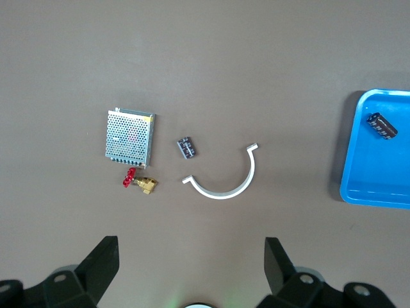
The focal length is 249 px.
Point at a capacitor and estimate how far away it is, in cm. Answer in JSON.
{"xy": [382, 125], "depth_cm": 53.9}
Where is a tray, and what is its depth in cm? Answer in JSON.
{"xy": [358, 186], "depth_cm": 60.0}
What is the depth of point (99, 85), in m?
0.589
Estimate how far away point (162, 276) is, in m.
0.689
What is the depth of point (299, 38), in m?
0.542
